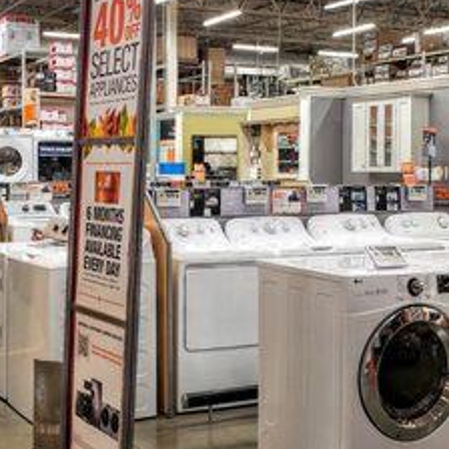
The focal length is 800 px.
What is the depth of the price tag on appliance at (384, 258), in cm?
355.7
